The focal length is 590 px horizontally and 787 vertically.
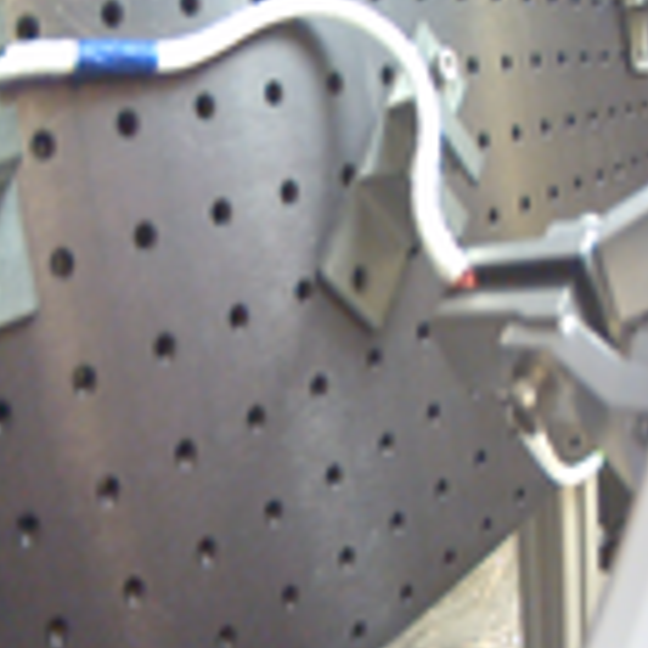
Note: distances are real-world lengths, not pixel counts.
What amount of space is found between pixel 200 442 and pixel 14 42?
0.331ft

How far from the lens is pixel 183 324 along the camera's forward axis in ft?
0.549

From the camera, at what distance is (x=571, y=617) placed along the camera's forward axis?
0.323 m

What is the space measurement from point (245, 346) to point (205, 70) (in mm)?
64

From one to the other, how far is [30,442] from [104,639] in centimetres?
4.9

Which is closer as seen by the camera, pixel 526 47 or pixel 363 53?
pixel 363 53

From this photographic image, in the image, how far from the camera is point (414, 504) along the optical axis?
8.77 inches

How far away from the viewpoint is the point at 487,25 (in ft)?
0.788

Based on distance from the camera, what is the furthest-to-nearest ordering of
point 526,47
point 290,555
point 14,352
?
point 526,47, point 290,555, point 14,352

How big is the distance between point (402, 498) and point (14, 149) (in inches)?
6.40

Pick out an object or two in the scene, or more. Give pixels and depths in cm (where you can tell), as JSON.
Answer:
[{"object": "fixture", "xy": [385, 216], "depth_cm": 20.5}, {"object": "cable", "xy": [278, 14]}, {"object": "table", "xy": [166, 431], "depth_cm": 16.5}]

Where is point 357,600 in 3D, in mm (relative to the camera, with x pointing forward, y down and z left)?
(208, 76, -12)

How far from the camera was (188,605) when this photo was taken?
0.558 ft

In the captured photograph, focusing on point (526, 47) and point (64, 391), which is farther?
point (526, 47)

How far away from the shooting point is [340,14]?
180mm

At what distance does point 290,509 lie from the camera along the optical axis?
0.191m

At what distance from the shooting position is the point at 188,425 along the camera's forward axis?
0.555ft

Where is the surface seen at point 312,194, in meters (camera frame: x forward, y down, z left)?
(0.191, -0.032, 0.004)
